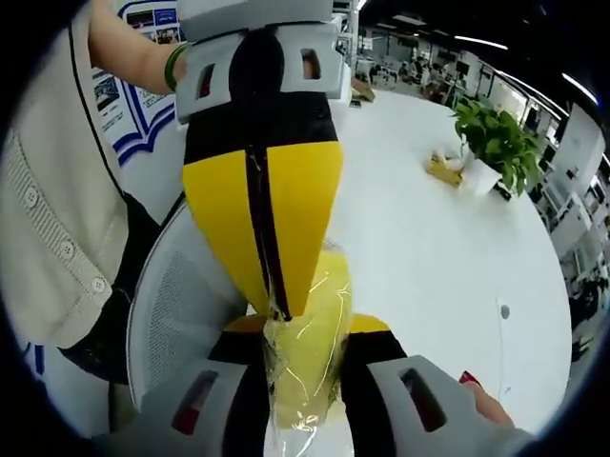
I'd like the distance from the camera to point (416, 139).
73.9 cm
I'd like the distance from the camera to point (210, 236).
6.4 cm
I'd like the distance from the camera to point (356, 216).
46.9 cm
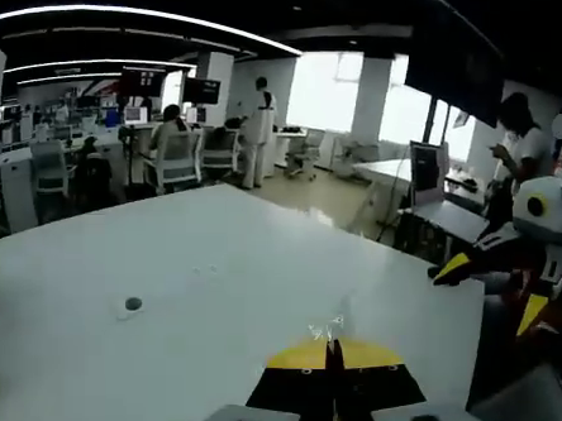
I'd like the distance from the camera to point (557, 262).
15.7 cm
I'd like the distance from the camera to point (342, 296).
57.6 cm
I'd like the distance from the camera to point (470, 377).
32.4 cm
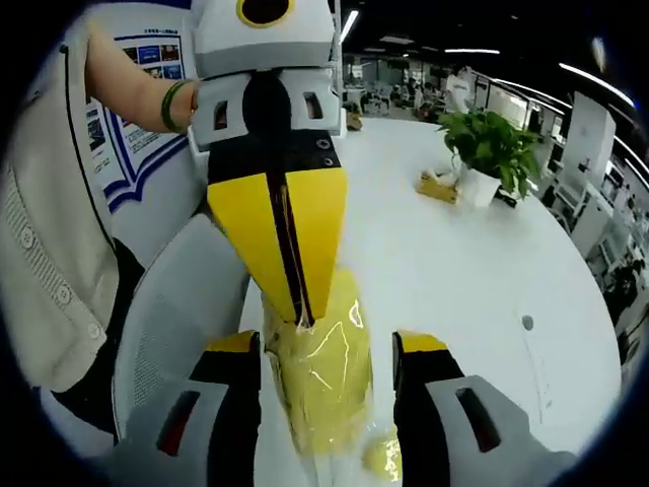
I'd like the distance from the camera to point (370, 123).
138.2 cm
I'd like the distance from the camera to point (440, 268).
42.4 cm
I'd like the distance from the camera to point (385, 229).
52.2 cm
